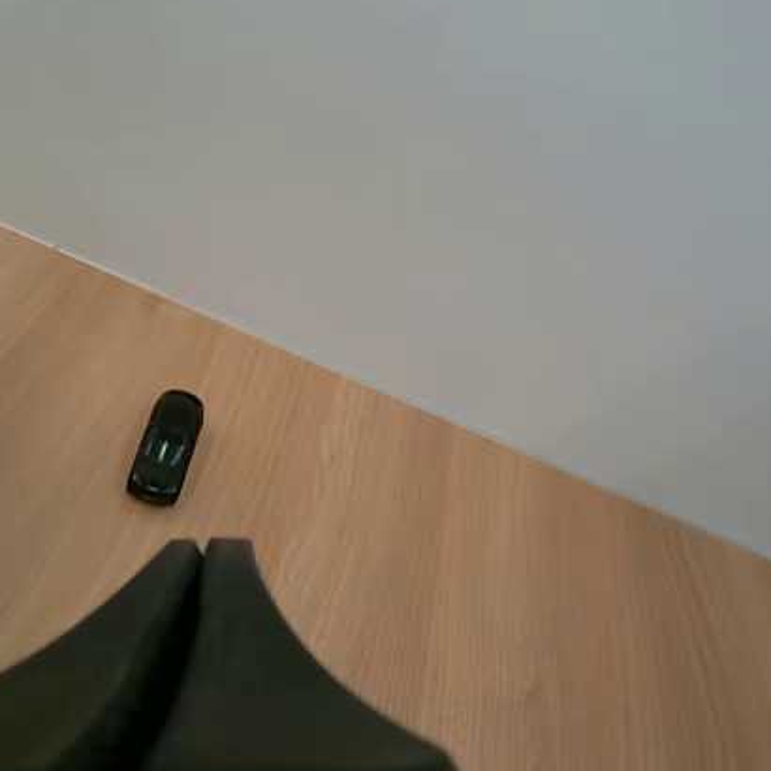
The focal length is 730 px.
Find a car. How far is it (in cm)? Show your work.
Location: (168, 446)
Opposite edges: (142, 439), (192, 455)
Size in pixels = √((192 − 142)² + (455 − 439)²) = 52 px
True size ≈ 2.7 cm
Depth = focal length × true size ÷ size in pixels = 730 × 2.7 ÷ 52 = 37.9 cm
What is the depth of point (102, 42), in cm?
37.7
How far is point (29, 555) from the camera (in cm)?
32.9
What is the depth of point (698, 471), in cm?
46.4
